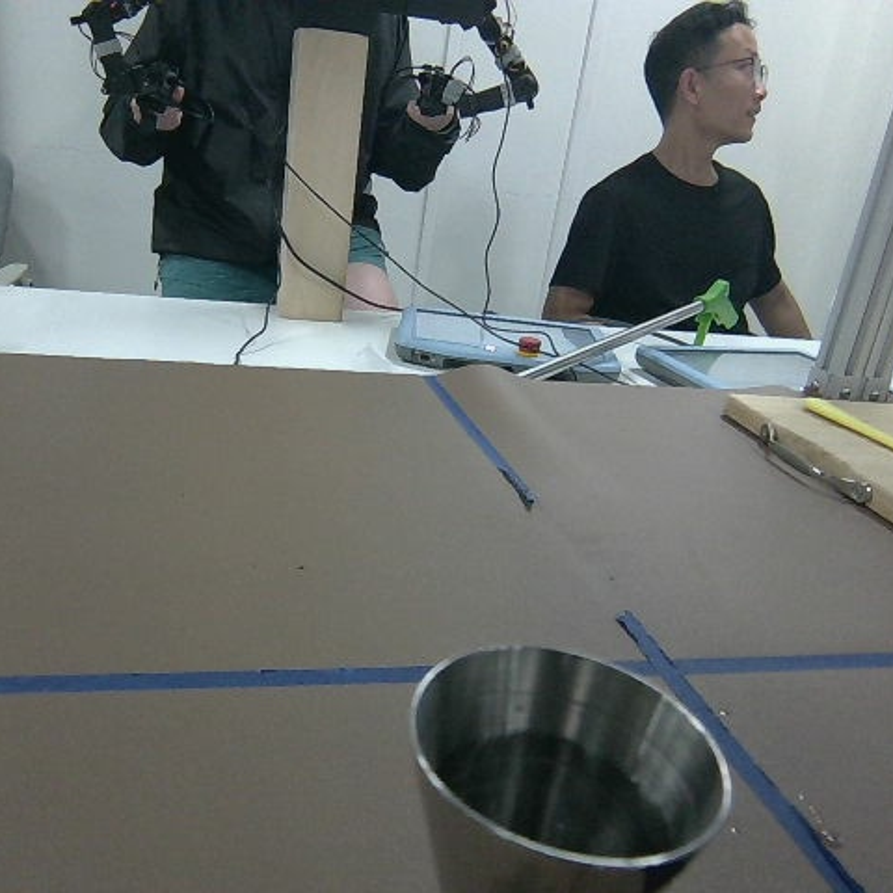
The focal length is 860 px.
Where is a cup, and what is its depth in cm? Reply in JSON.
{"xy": [570, 780], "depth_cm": 15.2}
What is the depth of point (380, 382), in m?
0.69
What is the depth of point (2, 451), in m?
0.49
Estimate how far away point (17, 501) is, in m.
0.43
